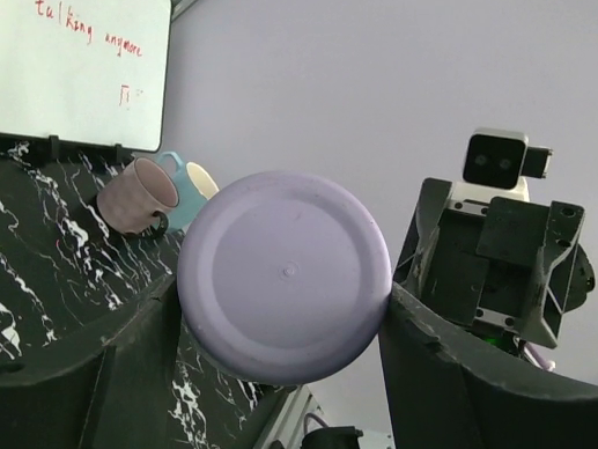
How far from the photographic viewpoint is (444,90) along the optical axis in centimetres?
79.1

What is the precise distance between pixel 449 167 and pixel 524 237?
0.507 m

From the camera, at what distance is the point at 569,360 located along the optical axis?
2.621 feet

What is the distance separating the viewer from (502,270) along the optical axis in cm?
32.6

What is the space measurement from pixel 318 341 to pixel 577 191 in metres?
0.797

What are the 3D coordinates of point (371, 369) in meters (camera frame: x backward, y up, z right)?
(-0.872, -0.282, 0.141)

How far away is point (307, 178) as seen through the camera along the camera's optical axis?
0.127m

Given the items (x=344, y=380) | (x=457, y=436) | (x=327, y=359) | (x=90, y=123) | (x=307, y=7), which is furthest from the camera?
(x=344, y=380)

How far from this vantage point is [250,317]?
119mm

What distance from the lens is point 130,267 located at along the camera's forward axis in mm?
628

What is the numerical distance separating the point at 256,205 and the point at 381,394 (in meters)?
0.839

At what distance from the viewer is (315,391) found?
907 mm

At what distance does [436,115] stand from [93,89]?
56.5 centimetres

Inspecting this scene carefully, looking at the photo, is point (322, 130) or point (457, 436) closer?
point (457, 436)

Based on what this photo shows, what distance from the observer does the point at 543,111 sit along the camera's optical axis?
0.760 m

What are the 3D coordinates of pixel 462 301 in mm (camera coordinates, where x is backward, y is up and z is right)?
(-316, -54, 114)

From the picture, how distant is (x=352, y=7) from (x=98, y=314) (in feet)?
2.155

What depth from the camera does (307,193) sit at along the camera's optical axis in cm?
12.6

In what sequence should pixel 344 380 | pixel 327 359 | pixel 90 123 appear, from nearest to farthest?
pixel 327 359 < pixel 90 123 < pixel 344 380

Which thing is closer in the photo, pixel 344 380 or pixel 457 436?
pixel 457 436

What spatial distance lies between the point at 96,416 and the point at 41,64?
618 mm

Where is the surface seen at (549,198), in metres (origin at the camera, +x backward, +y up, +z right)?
(-0.774, 0.044, 0.428)

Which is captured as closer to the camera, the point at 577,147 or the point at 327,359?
the point at 327,359
